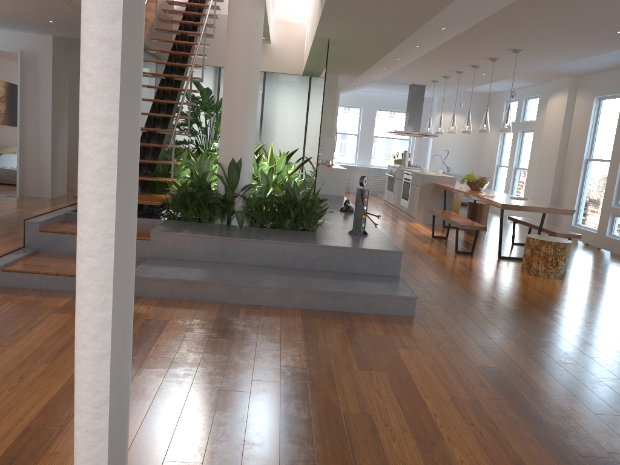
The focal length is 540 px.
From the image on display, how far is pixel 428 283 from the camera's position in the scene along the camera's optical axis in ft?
16.6

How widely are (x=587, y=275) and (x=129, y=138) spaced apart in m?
6.20

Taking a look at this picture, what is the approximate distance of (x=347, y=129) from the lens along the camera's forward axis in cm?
1376

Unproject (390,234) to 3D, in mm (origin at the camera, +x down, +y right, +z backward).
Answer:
(30, 1144, -7657)

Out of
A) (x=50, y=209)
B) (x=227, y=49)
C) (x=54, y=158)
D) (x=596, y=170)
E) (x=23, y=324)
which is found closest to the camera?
(x=23, y=324)

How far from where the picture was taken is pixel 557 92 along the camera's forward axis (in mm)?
9658

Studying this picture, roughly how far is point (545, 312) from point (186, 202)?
10.7ft

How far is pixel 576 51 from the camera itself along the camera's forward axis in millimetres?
6278

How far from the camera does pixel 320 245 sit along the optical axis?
4471 millimetres

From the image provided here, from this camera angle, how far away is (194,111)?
8130mm

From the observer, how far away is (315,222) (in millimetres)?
5081

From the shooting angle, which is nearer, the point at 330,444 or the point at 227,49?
the point at 330,444

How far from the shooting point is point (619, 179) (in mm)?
7977

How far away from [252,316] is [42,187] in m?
5.82

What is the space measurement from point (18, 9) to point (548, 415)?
650 centimetres

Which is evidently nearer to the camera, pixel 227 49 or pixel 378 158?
pixel 227 49

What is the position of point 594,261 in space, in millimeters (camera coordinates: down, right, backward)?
(383, 3710, -7007)

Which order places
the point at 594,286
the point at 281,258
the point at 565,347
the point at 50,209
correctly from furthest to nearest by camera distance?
the point at 50,209 → the point at 594,286 → the point at 281,258 → the point at 565,347

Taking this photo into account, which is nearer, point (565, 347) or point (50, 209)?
point (565, 347)

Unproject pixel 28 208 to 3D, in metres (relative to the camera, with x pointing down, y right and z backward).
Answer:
(-0.31, -3.68, -7.01)

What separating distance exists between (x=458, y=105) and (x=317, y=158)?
305 inches

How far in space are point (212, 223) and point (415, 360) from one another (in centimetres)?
252

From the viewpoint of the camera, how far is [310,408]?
2477 millimetres
